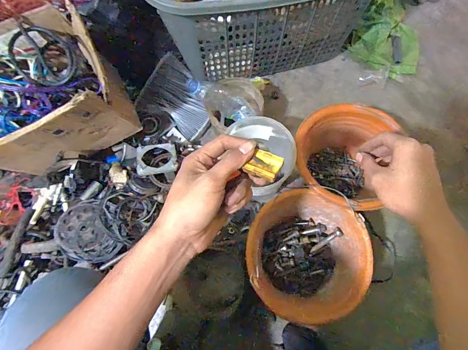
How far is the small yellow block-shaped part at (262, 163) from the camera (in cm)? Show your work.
Endpoints: (242, 166), (275, 180)
True size ≈ 3.8 cm
Size in pixels = √((275 - 242)² + (180 - 166)²) = 36 px
Focal length ≈ 290 px
Distance = focal length × true size / size in pixels = 290 × 3.8 / 36 = 30.6 cm
